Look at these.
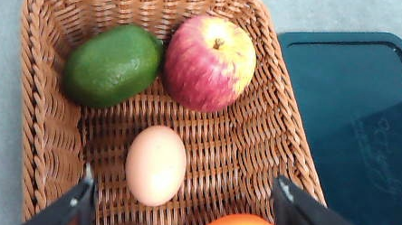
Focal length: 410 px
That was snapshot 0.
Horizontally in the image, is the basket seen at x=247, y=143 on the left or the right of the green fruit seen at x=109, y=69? right
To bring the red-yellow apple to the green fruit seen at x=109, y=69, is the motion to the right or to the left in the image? left
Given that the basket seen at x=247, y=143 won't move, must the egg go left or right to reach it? right
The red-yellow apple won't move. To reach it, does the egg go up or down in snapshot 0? up
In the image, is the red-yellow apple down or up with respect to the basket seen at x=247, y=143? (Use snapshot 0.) up
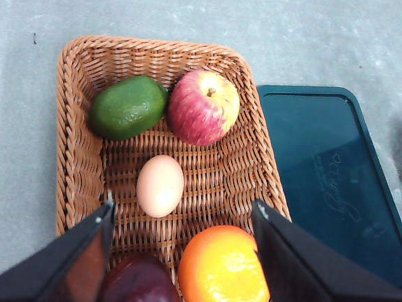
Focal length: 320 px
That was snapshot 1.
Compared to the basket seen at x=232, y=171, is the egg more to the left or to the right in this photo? left
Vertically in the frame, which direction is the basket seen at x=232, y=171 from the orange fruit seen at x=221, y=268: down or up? up
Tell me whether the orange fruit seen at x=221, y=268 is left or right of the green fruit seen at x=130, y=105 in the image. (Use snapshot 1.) right
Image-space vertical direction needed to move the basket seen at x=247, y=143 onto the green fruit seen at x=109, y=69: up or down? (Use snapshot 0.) up
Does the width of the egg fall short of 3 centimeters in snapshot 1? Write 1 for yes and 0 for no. 0
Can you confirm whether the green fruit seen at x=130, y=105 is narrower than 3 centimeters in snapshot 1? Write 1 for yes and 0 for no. 0
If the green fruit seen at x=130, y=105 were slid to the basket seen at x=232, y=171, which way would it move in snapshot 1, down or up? down
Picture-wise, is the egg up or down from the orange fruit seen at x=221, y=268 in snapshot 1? up
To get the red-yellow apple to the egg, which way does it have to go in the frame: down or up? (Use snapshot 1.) down
